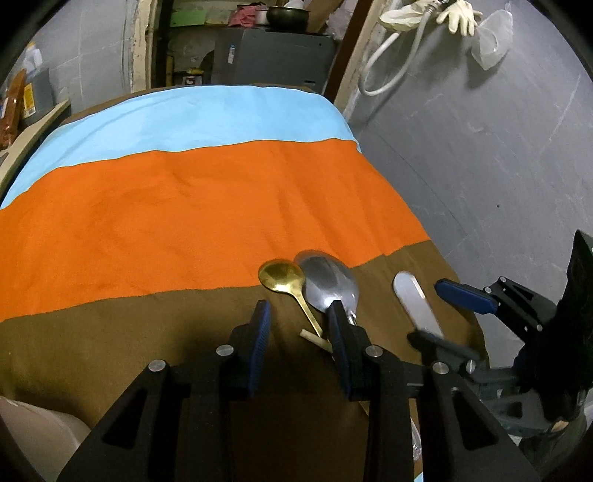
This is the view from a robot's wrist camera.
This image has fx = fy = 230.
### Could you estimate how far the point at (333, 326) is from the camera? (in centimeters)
10.6 centimeters

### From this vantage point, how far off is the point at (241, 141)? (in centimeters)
21.4 centimeters

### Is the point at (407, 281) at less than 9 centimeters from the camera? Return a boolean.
False

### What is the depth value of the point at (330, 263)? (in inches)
5.8 inches

